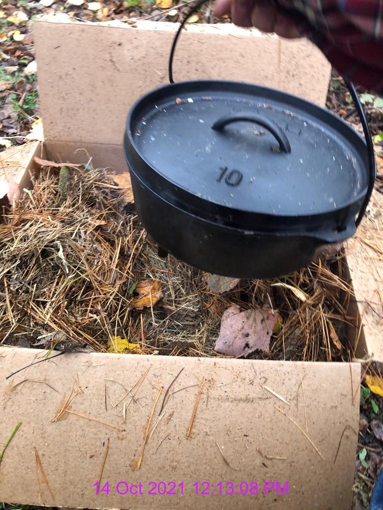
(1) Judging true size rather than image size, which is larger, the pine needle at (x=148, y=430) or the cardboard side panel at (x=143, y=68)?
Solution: the cardboard side panel
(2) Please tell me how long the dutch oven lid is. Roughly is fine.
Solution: That's around 276 mm.
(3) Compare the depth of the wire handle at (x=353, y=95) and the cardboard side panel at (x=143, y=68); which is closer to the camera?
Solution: It's the wire handle.
